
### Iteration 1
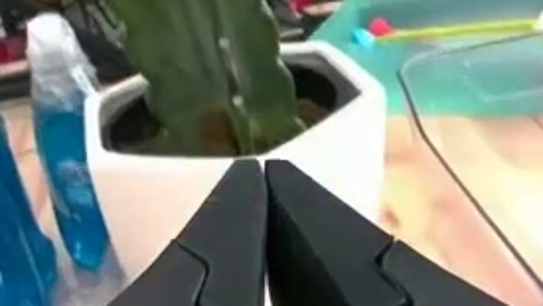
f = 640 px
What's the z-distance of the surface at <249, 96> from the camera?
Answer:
10.8 in
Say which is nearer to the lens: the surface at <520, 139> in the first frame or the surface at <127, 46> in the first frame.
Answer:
the surface at <127, 46> in the first frame

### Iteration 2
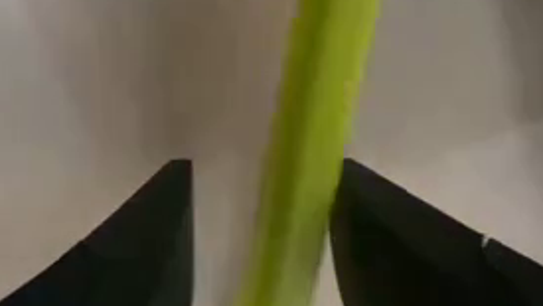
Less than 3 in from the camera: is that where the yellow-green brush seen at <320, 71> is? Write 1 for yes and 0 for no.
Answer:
0
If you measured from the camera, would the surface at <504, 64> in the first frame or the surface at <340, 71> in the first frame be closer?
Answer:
the surface at <340, 71> in the first frame
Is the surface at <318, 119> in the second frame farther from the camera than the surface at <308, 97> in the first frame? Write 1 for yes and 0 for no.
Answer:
0
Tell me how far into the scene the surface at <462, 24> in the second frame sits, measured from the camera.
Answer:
4.8 in
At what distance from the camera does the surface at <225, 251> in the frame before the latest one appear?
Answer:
2.9 in
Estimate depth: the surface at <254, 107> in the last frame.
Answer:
5.0 in
